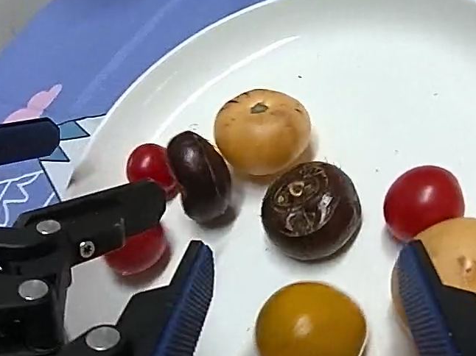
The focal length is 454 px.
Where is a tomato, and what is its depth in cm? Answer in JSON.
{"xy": [423, 203], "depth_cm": 16.0}
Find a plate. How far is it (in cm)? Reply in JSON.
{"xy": [458, 68], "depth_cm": 23.1}
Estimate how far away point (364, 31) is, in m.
0.264
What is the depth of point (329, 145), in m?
0.227
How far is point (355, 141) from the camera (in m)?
0.225
